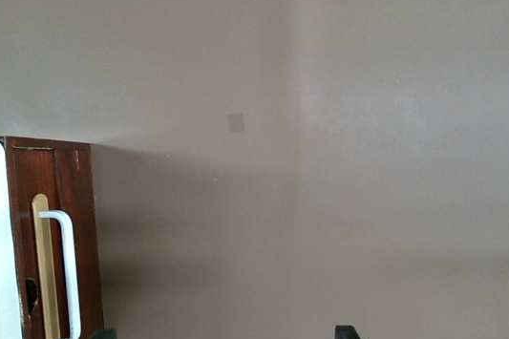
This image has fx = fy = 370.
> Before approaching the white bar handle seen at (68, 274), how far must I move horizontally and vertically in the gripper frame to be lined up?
20.4 cm to the left, then 8.5 cm down
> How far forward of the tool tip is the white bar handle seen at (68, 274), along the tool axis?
26.6 cm
